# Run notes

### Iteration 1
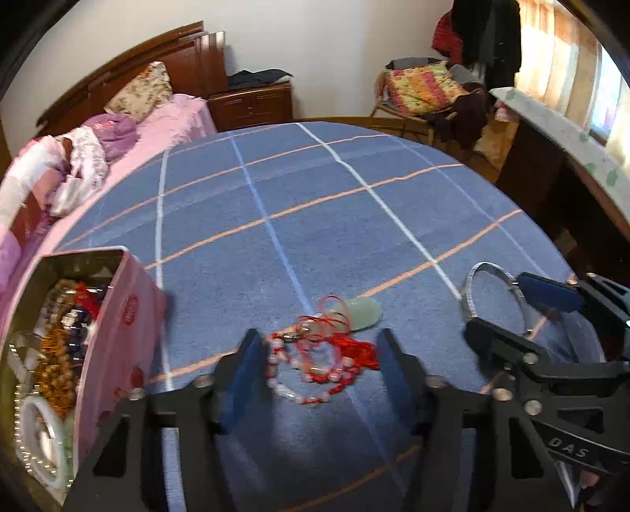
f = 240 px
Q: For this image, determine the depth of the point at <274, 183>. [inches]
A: 8.1 inches
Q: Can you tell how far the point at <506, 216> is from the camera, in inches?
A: 7.1 inches
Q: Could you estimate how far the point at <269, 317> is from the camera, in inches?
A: 5.3 inches

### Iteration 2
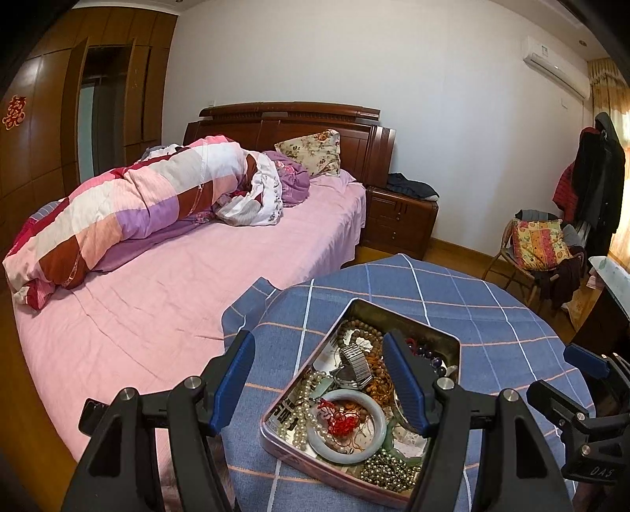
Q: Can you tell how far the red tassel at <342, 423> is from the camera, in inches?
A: 7.0 inches
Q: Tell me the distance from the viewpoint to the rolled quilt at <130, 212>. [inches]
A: 22.3 inches
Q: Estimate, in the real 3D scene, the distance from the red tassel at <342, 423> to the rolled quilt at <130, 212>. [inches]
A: 30.6 inches
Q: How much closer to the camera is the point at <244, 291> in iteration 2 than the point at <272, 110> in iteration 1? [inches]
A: 26.6 inches
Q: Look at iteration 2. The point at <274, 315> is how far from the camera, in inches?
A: 12.0 inches

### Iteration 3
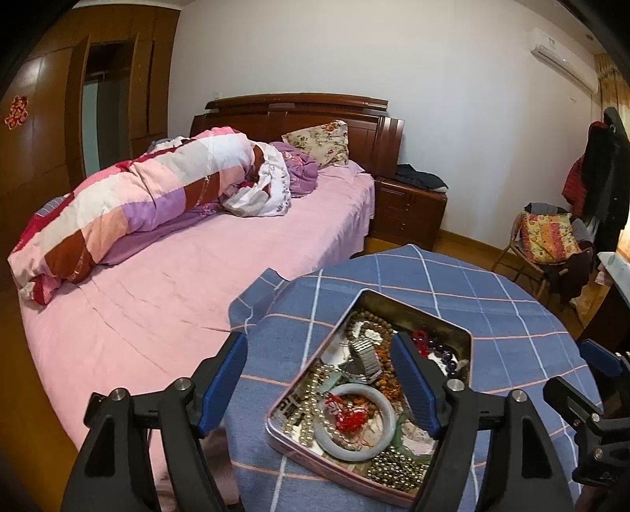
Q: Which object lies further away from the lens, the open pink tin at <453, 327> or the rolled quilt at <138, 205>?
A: The rolled quilt
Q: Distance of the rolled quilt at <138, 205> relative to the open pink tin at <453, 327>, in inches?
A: 32.5 inches
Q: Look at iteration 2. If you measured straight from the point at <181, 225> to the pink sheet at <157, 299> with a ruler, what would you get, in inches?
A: 14.7 inches
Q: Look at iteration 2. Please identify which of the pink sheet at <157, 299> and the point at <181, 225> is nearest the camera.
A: The pink sheet at <157, 299>
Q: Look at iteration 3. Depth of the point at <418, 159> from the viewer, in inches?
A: 67.3 inches
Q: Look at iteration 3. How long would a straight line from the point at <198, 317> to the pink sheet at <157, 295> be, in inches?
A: 5.5 inches
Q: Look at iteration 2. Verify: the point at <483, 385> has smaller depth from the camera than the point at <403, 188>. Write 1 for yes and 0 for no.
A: 1
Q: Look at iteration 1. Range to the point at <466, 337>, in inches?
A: 4.7 inches
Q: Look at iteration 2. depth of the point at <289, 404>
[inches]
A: 7.6 inches
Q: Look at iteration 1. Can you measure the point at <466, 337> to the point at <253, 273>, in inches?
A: 5.4 inches
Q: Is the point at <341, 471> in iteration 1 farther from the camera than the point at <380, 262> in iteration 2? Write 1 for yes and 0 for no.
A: 0
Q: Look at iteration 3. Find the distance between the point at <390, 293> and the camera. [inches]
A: 13.6 inches
